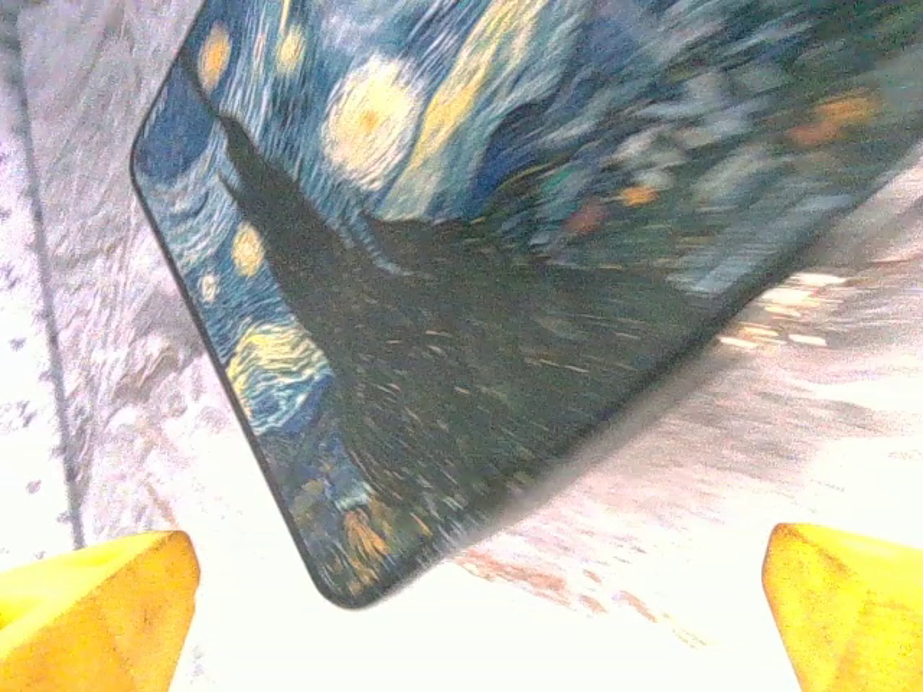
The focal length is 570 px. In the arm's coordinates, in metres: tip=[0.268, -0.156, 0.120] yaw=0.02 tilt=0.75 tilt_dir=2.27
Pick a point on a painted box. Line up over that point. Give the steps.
Painted box: at (476, 289)
Spot straight below the gripper: (635, 481)
Offset right in the image ~ -0.010 m
Offset up in the image ~ 0.049 m
Image right, in the arm's axes = (cos(yaw), sin(yaw)) = (cos(0.02), sin(0.02)) = (1.000, 0.020)
Image up, in the arm's axes = (-sin(yaw), cos(yaw)) = (-0.020, 1.000)
Move = offset right * image right + offset up * image up = -0.010 * (1.000, 0.020) + 0.049 * (-0.020, 1.000) = (-0.011, 0.049) m
Goal = tip + move = (0.268, -0.156) + (-0.011, 0.049) = (0.257, -0.107) m
Distance to move = sqrt((-0.011)**2 + 0.049**2) = 0.050 m
Lined up before the move (within 0.02 m)? 0.050 >= 0.02, so no
